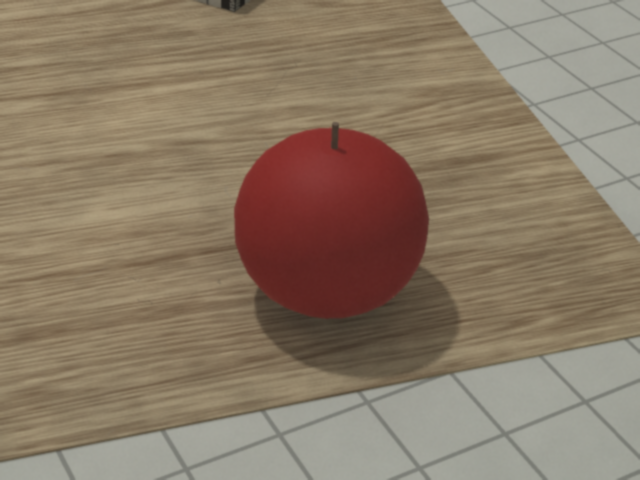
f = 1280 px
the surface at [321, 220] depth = 445mm
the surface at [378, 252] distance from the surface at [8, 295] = 149mm
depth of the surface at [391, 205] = 453mm
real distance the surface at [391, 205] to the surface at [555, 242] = 108mm
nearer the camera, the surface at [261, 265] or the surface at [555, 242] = the surface at [261, 265]
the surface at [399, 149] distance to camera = 584mm
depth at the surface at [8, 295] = 494mm
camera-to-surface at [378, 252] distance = 451mm
